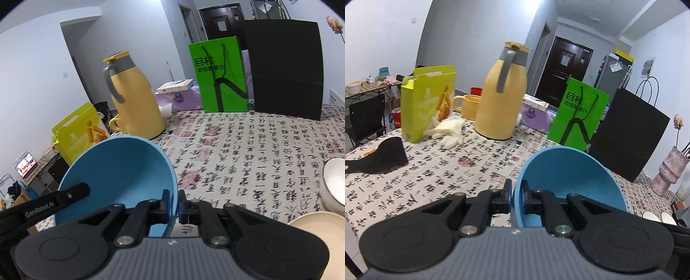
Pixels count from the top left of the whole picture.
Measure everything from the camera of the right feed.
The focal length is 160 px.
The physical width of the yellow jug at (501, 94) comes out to 0.138m.
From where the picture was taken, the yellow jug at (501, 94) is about 0.474m away.
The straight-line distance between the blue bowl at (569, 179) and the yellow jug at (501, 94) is 0.353m.
